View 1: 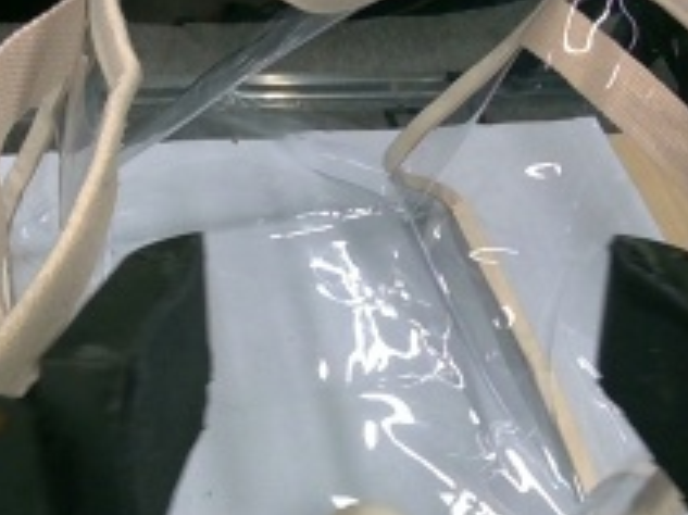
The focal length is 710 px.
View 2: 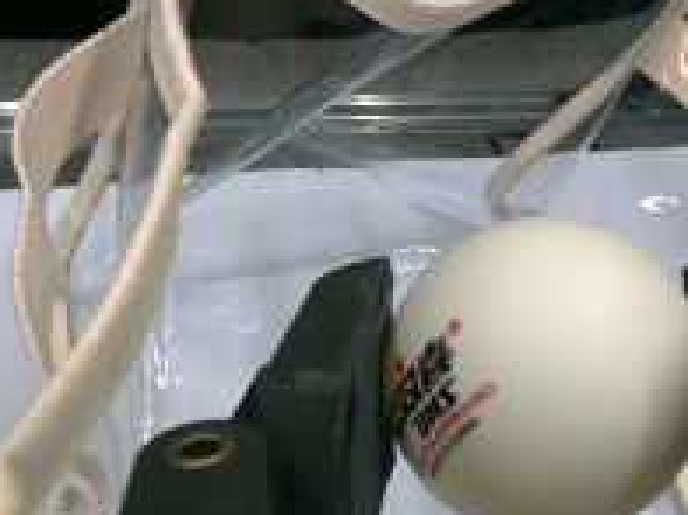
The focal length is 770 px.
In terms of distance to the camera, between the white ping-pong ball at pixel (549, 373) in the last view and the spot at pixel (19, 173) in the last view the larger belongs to the spot at pixel (19, 173) in the last view.
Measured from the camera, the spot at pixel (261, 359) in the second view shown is 34.0 cm away.
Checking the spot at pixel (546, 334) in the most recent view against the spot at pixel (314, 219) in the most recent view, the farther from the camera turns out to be the spot at pixel (314, 219) in the most recent view.
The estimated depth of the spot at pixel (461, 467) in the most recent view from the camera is 8.2 cm.
